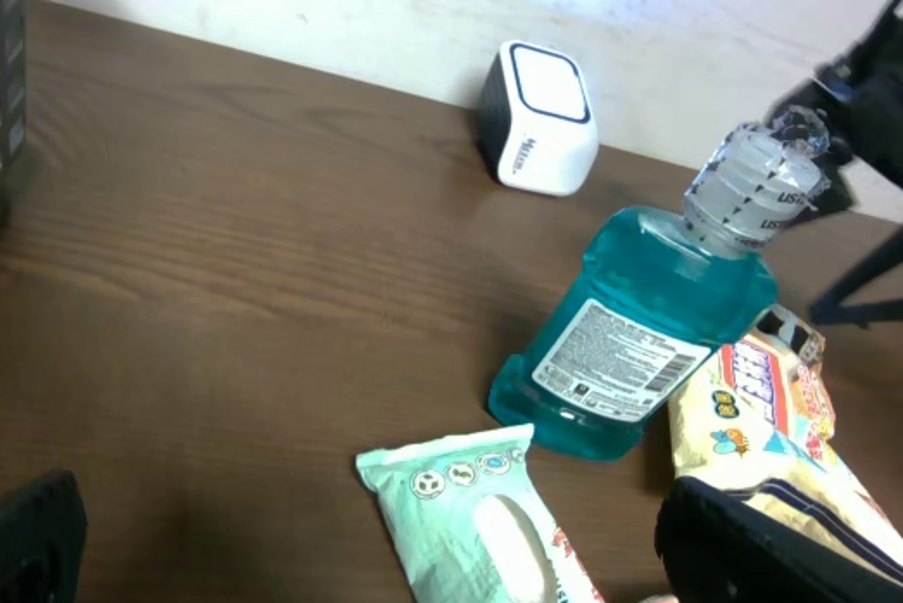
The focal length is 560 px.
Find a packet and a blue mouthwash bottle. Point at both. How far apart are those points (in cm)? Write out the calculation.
Packet: at (487, 555), depth ≈ 20.6 cm
Blue mouthwash bottle: at (670, 292), depth ≈ 22.2 cm
Difference across the image ≈ 12.3 cm
Depth difference = 22.2 − 20.6 = 1.6 cm
Distance = √(difference across the image² + depth difference²) = √(12.3² + 1.6²) = 12.4 cm
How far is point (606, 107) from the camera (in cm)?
60.2
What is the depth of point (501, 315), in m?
0.367
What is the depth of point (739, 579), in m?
0.076
